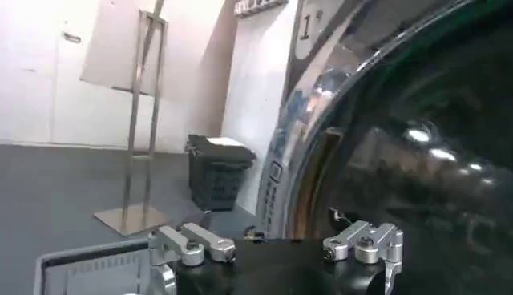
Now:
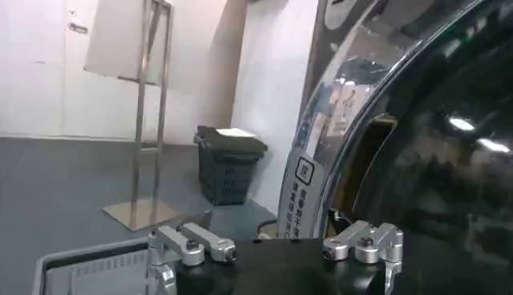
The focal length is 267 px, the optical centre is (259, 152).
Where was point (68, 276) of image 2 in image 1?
[65, 275]
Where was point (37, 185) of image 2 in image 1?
[28, 192]
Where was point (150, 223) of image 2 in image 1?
[141, 228]
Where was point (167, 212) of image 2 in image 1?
[158, 218]
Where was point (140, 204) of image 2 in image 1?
[131, 210]
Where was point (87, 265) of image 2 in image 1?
[83, 264]
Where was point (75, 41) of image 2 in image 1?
[68, 50]
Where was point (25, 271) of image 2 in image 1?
[18, 274]
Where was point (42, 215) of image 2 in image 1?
[34, 220]
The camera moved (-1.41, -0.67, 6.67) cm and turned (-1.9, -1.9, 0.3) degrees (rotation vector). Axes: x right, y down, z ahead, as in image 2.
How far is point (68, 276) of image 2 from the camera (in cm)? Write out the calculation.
In image 1: (65, 275)
Lens distortion: small
With the camera's turn undone = (65, 275) rotated by (1.9, 1.9, -0.3) degrees = (81, 263)
Parallax in x = 81 - 68 = 13 px
Pixels from centre = 81 - 259 = -178 px
Depth = (focal length · move right - pixels from centre · move ahead) / parallax = (267 · (-1.41) - (-178) · 6.67) / 13 = (-376.47 - (-1187.26)) / 13 = 810.79 / 13 = 62.4 cm
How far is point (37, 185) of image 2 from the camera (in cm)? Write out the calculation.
In image 1: (28, 192)
Lens distortion: small
With the camera's turn undone = (28, 192) rotated by (1.9, 1.9, -0.3) degrees = (44, 183)
Parallax in x = 44 - 37 = 7 px, too small to triangulate
Estimated depth ≈ 150.5 cm
